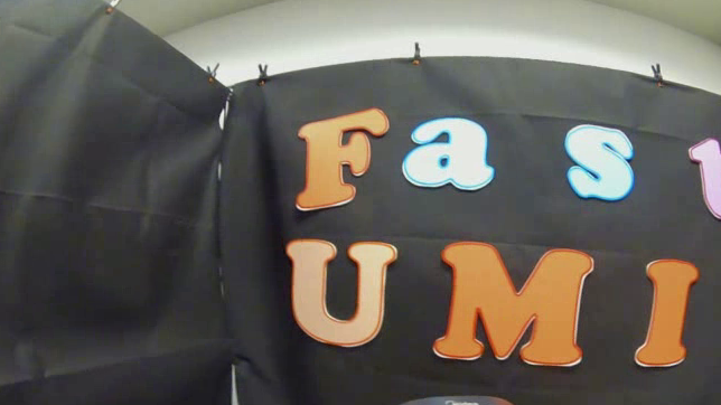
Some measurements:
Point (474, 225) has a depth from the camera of 84 centimeters.
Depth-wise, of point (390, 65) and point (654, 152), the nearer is point (654, 152).
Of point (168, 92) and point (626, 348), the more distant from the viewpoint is point (168, 92).
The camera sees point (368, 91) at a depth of 107 centimeters.
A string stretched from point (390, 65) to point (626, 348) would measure 113 centimeters.
